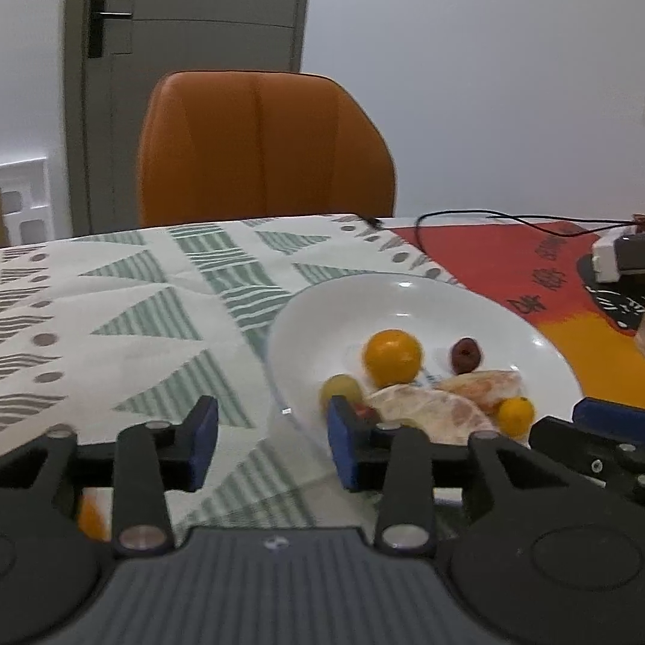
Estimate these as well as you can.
Q: Do you know how wide the small orange fruit @ column 391, row 355 is?
A: Best guess: 1.5 inches.
Q: How far is the white plate @ column 320, row 333 from me, looking through this camera?
A: About 11.7 inches from the camera.
Q: Looking at this photo, what's the depth of the small orange fruit @ column 391, row 355?
A: Estimated at 10.5 inches.
